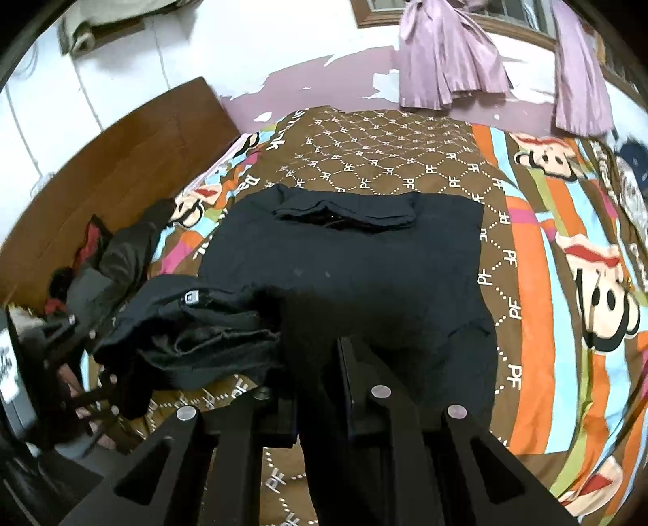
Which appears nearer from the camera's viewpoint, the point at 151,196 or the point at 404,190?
the point at 404,190

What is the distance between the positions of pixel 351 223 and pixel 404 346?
21.9cm

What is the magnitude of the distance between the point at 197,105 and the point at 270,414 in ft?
4.527

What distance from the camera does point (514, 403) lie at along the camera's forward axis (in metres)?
0.205

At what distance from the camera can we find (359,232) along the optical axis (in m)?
0.390

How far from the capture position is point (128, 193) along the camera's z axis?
72.0cm

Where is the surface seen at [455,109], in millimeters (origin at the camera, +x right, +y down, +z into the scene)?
(578, -730, 751)

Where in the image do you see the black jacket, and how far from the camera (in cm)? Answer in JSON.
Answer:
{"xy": [356, 274], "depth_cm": 32.5}

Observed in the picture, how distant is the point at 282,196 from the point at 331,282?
0.261 metres

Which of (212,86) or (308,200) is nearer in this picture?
(308,200)

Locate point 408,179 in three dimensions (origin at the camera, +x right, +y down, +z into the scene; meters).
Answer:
(0.196, -0.227, 0.495)

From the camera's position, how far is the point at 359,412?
0.069m

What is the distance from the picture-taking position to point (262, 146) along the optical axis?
0.863m

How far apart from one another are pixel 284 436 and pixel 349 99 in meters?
1.241

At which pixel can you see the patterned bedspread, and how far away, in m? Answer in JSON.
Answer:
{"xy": [527, 283], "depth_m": 0.285}

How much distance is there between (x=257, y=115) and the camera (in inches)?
43.99

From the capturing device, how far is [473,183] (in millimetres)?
419

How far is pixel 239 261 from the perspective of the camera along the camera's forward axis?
0.384 metres

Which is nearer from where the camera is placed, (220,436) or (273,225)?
(220,436)
